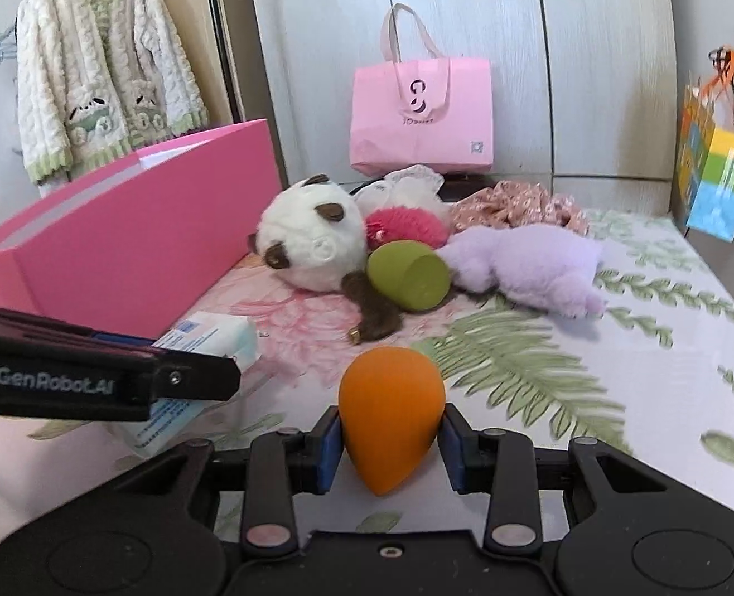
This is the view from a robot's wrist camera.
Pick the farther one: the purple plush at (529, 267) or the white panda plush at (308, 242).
the white panda plush
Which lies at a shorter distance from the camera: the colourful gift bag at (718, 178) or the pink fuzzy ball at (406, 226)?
the pink fuzzy ball
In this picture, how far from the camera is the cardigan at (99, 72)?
0.779 meters
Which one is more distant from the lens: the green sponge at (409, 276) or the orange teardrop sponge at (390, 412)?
the green sponge
